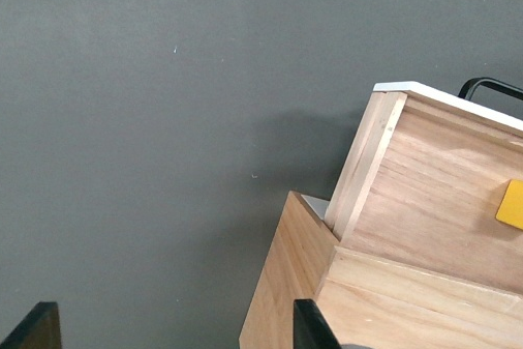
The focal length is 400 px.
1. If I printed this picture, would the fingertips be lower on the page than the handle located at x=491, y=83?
yes
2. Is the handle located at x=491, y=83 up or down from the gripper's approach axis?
up
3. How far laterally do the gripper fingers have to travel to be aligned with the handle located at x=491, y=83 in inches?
right: 11.8 in
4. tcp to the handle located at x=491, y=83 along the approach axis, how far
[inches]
9.8 in
